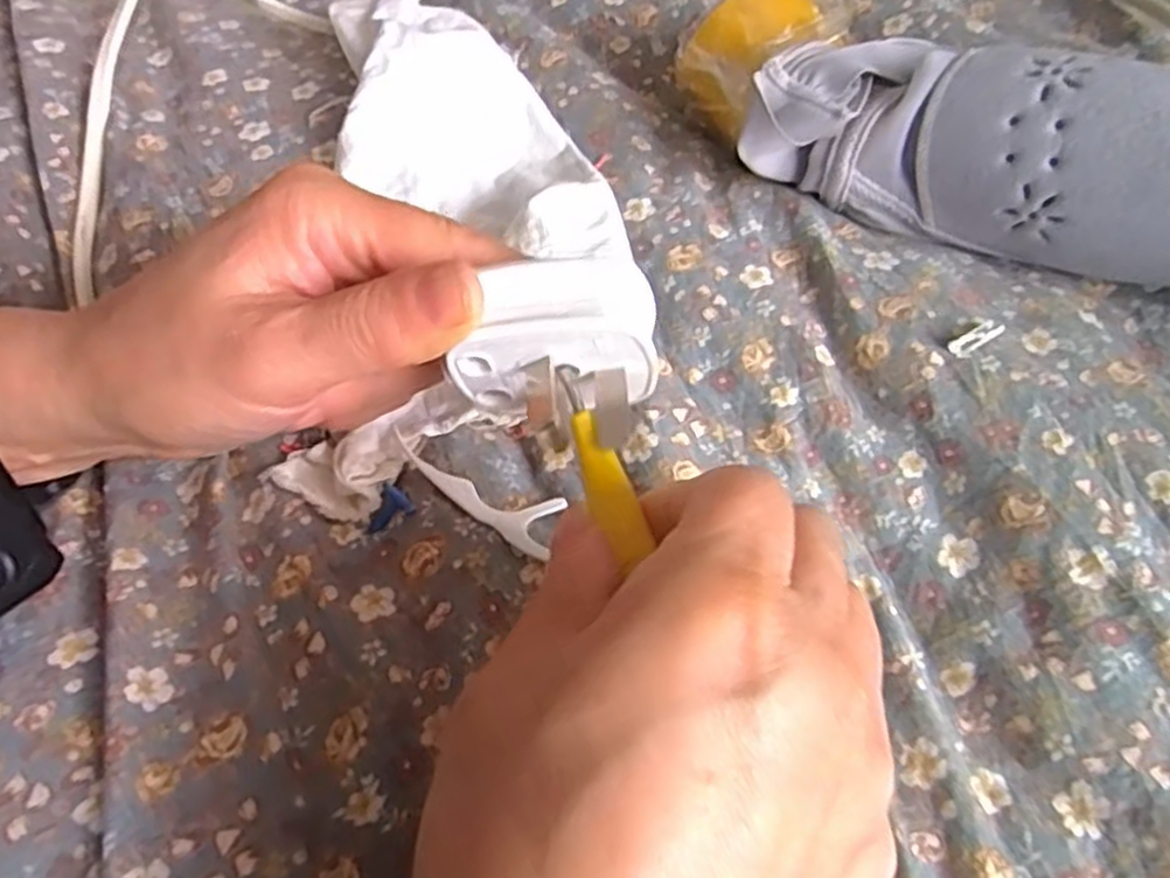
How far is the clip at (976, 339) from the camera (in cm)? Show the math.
Endpoints: (951, 354), (1003, 323)
Physical size ≈ 2.0 cm
Size in the image = √((1003 − 951)² + (354 − 323)²) = 61 px
Focal length ≈ 830 px
Distance from the camera = focal length × physical size ÷ size in the image = 830 × 2.0 ÷ 61 = 27.2 cm
